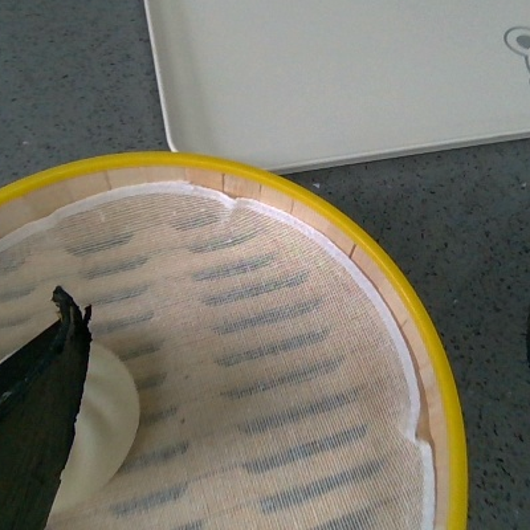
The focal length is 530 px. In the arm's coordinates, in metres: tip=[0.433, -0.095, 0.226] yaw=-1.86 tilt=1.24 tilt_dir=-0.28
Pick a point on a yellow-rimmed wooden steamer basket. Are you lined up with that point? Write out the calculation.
Yellow-rimmed wooden steamer basket: pixel (280, 350)
Going straight down, the gripper lands at: (276, 493)
Error right in the image: about 0.003 m
Error up in the image: about 0.054 m
Image right, in the arm's axes = (cos(yaw), sin(yaw)) = (cos(-1.86), sin(-1.86)) = (-0.285, -0.958)
Image up, in the arm's axes = (-sin(yaw), cos(yaw)) = (0.958, -0.285)
Move = error right * image right + error up * image up = 0.003 * (-0.285, -0.958) + 0.054 * (0.958, -0.285) = (0.051, -0.018) m
Target = tip + move = (0.433, -0.095) + (0.051, -0.018) = (0.484, -0.113) m
Distance to move = sqrt(0.051^2 + (-0.018)^2) = 0.054 m
Lined up (within 0.02 m)? 0.054 >= 0.02, so no
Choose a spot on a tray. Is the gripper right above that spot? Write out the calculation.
Tray: pixel (322, 40)
Going straight down, the gripper lands at: (276, 493)
Error right in the image: about 0.038 m
Error up in the image: about 0.302 m
Image right, in the arm's axes = (cos(yaw), sin(yaw)) = (cos(-1.86), sin(-1.86)) = (-0.285, -0.958)
Image up, in the arm's axes = (-sin(yaw), cos(yaw)) = (0.958, -0.285)
Move = error right * image right + error up * image up = 0.038 * (-0.285, -0.958) + 0.302 * (0.958, -0.285) = (0.278, -0.122) m
Target = tip + move = (0.433, -0.095) + (0.278, -0.122) = (0.711, -0.217) m
Distance to move = sqrt(0.278^2 + (-0.122)^2) = 0.304 m
Lined up (within 0.02 m)? 0.304 >= 0.02, so no
